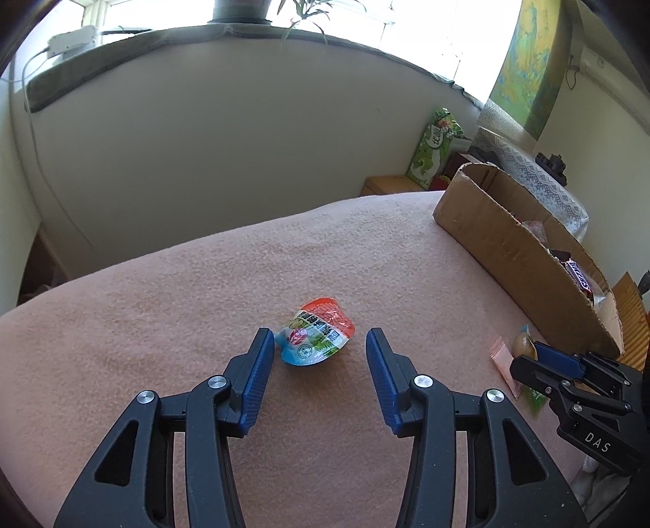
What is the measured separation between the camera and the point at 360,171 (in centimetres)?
76.9

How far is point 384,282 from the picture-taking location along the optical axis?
17.2 centimetres

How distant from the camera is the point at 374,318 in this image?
5.94 inches

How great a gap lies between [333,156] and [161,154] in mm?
462

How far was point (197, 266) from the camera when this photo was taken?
149 mm

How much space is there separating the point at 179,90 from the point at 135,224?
0.320 metres

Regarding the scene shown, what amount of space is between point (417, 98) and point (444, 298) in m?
0.777

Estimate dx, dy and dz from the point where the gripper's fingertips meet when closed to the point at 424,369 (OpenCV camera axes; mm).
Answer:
(63, 26, 3)

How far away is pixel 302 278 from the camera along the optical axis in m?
0.161

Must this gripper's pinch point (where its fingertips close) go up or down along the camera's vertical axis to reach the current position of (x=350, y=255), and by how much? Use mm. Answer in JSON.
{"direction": "up", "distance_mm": 45}

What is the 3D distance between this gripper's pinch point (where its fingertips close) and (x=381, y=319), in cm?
4.4

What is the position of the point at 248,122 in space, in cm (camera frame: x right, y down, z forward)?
(-15.7, -31.9, 45.9)

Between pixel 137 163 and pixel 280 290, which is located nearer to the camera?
pixel 280 290

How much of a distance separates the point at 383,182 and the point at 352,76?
0.411 m

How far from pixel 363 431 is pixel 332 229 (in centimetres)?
14.5

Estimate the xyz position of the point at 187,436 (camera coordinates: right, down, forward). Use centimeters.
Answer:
(-3.7, 4.7, 5.1)

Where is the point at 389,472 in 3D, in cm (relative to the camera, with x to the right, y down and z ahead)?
(3.5, 10.1, 9.1)

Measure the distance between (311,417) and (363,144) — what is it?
2.456 ft

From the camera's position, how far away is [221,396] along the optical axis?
0.239 ft

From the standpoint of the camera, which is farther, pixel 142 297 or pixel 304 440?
pixel 142 297

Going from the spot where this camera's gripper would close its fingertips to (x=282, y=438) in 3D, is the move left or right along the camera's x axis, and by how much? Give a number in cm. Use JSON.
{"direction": "left", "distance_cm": 1.7}

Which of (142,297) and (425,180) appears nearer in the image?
(142,297)

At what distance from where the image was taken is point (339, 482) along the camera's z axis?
3.37 inches

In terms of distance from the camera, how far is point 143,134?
0.340m

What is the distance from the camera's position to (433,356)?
0.459 feet

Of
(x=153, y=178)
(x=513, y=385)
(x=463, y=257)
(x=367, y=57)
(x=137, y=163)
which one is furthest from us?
(x=367, y=57)

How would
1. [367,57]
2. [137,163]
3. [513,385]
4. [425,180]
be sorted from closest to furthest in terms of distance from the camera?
1. [513,385]
2. [137,163]
3. [367,57]
4. [425,180]
